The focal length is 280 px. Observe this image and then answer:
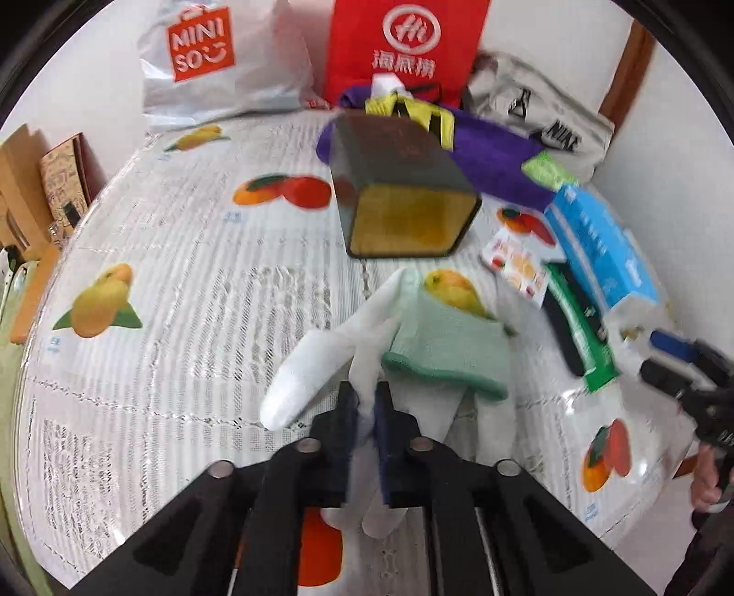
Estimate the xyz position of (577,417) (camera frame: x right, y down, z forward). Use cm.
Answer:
(15.3, 7.1, 14.8)

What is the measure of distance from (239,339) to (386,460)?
105 mm

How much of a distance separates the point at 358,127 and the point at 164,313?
0.182 meters

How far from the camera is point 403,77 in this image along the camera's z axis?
1.022ft

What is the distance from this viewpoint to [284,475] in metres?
0.064

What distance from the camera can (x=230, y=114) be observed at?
10.77 inches

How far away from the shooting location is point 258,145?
0.251 m

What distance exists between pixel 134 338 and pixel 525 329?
0.853ft

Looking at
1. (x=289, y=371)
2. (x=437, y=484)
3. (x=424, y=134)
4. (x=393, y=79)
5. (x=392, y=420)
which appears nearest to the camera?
(x=437, y=484)

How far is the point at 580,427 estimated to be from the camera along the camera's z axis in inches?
5.69

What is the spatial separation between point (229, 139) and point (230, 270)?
211 millimetres

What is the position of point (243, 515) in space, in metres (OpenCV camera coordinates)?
(-0.033, 0.055, 0.059)

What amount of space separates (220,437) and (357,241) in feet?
0.446

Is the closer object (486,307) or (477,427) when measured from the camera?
(477,427)

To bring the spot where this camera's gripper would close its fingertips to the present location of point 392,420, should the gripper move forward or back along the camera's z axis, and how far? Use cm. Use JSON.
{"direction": "back", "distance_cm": 3.8}

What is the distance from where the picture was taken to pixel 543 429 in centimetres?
14.2

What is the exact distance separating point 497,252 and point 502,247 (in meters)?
0.011

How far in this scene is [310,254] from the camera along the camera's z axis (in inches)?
7.14

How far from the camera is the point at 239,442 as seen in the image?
0.117 metres

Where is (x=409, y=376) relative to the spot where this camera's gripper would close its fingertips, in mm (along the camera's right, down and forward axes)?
(22, -7, 0)

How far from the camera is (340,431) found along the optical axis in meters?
0.086

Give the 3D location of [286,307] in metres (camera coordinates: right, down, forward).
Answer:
(-0.044, -0.006, 0.158)

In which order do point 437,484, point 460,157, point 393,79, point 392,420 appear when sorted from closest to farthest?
point 437,484 → point 392,420 → point 460,157 → point 393,79

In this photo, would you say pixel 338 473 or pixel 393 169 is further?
pixel 393 169

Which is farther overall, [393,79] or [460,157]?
[393,79]

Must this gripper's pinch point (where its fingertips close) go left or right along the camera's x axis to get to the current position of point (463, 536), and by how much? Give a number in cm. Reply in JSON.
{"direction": "right", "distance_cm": 2.1}

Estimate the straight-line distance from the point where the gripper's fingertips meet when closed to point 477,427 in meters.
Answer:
0.069
